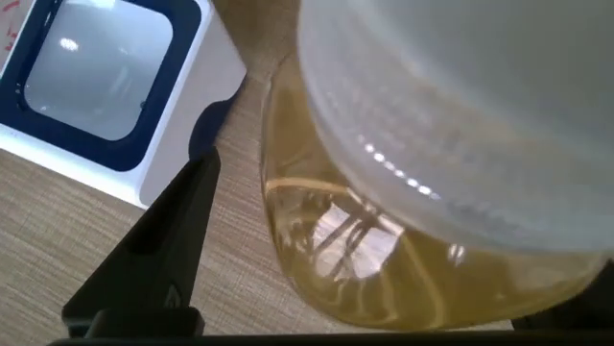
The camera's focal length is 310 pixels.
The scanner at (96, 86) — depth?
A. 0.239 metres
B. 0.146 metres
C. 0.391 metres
B
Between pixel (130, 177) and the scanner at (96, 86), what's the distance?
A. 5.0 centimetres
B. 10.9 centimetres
A
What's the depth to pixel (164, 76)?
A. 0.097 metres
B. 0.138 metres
B
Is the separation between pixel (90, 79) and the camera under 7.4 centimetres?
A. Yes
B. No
B
